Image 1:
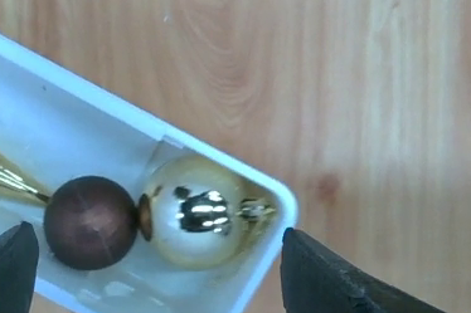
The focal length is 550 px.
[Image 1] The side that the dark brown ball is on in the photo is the left.
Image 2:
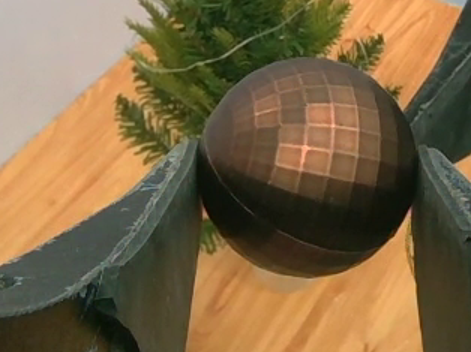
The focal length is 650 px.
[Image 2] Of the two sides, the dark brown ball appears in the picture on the right.
